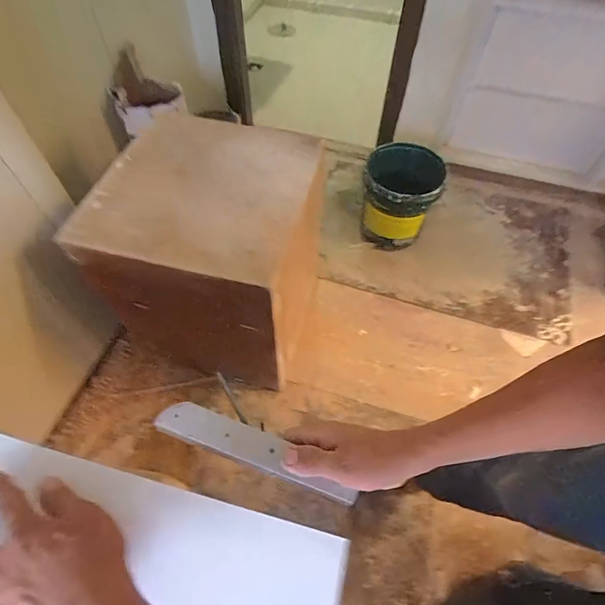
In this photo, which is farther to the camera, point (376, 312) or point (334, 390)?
point (376, 312)

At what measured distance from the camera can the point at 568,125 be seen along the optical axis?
1.57 m

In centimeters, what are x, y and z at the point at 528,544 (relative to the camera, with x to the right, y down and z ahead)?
(61.4, 65.8, 102.9)

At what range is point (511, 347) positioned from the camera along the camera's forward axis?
1.36 meters

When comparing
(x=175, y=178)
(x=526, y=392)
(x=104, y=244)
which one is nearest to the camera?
(x=526, y=392)

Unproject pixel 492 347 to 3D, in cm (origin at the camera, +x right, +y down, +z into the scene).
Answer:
(68.2, 16.1, 136.4)

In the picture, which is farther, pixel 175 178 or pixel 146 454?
pixel 146 454

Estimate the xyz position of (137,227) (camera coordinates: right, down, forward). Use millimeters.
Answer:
(-374, -171, 858)

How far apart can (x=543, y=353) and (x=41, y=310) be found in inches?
66.65

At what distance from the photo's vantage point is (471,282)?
1.50 m

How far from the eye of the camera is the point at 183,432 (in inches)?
14.75

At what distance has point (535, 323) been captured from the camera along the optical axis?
1.41 metres

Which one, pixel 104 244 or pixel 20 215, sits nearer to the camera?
pixel 104 244

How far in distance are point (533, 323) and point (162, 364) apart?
1.34m

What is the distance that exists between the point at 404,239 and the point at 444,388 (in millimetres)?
619

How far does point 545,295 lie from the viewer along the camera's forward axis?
1492 millimetres

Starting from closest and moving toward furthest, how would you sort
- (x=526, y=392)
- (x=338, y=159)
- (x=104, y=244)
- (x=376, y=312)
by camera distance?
(x=526, y=392) → (x=104, y=244) → (x=376, y=312) → (x=338, y=159)

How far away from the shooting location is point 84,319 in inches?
49.84

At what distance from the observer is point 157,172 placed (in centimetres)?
90.2

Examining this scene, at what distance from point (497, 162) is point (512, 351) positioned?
36.59 inches

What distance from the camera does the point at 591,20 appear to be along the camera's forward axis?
4.413 ft

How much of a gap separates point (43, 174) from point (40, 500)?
83.4 centimetres

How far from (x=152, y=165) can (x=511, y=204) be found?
1555 mm
